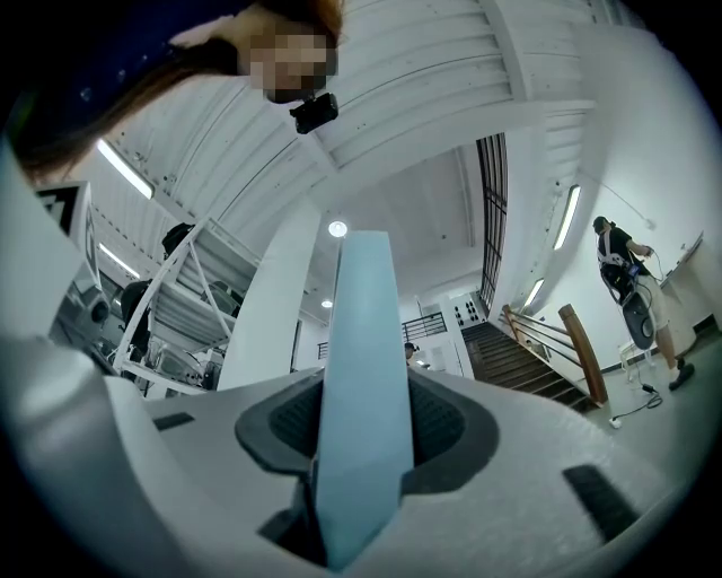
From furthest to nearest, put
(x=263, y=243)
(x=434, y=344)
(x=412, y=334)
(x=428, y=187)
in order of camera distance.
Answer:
(x=412, y=334)
(x=434, y=344)
(x=428, y=187)
(x=263, y=243)

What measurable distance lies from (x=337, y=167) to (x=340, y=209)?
13.519 ft

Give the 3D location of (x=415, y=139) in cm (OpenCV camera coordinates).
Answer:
(46.0, -126.7, 118.4)

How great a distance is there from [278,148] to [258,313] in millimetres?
1568

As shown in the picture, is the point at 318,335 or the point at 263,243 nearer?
the point at 263,243

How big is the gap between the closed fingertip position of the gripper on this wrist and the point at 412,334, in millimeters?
6831

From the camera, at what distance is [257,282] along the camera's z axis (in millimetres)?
881

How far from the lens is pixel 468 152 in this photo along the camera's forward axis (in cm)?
378.9

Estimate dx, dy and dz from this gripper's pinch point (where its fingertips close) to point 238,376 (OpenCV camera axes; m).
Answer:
(-0.496, 0.321, 0.439)

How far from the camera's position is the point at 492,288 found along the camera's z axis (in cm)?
409.6

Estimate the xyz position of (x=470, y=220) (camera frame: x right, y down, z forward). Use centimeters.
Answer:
(422.3, -248.3, 577.1)

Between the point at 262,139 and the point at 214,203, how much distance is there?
102.5cm

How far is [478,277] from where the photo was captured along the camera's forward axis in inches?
244.27

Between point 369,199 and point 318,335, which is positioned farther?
point 318,335

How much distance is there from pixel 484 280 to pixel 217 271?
19.568ft

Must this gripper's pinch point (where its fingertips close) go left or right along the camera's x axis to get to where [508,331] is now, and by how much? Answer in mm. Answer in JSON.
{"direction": "right", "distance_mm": 3657}

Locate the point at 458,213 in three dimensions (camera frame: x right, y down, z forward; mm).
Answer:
(3573, -2628, 5606)

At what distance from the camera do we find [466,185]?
15.666ft

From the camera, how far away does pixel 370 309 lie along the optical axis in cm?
10.3

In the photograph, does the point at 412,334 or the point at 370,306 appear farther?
the point at 412,334

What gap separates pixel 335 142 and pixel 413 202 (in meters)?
4.706

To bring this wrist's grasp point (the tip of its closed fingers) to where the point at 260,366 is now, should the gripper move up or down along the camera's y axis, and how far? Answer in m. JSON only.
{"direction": "down", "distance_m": 0.303}

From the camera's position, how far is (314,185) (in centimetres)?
161.1

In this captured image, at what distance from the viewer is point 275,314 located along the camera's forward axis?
2.637 feet

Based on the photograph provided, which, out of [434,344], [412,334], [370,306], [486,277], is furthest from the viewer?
[412,334]

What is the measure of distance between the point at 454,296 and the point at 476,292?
1048mm

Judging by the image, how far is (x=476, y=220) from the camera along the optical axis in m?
5.608
